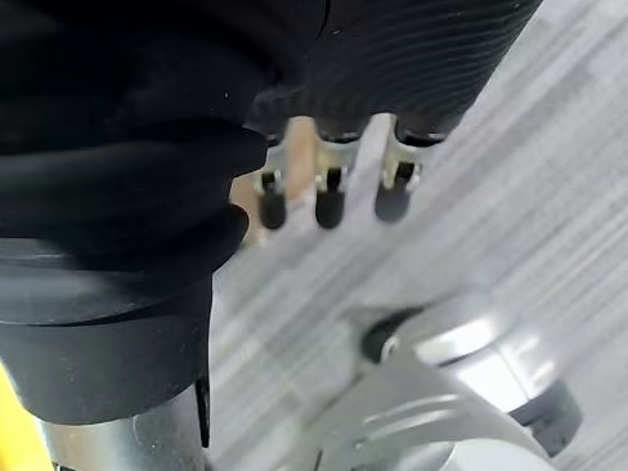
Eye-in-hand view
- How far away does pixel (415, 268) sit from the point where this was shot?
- Roughly 57.6 cm.
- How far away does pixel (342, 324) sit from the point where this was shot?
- Roughly 58.1 cm.
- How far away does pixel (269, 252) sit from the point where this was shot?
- Roughly 61.5 cm.
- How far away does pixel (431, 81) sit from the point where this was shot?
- Roughly 10.8 cm.
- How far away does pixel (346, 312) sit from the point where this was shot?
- Roughly 58.4 cm.
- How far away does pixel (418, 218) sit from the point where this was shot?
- Roughly 58.6 cm.
